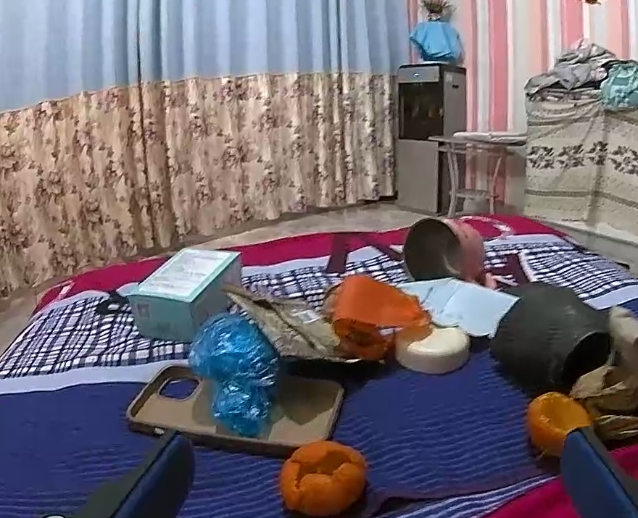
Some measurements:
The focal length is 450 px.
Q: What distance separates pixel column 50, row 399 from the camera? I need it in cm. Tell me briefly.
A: In camera coordinates, pixel column 50, row 399 has a depth of 30.4 centimetres.
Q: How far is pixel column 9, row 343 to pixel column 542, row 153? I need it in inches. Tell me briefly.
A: The distance separating pixel column 9, row 343 and pixel column 542, row 153 is roughly 102.7 inches.
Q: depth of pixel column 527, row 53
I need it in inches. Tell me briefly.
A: Pixel column 527, row 53 has a depth from the camera of 93.5 inches.
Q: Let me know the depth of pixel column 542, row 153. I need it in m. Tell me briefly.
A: Relative to the camera, pixel column 542, row 153 sits at a depth of 2.028 metres.
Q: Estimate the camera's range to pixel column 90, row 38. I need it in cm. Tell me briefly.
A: Seen from the camera, pixel column 90, row 38 lies at a depth of 189.5 centimetres.
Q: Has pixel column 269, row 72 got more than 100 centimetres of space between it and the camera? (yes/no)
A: Yes.
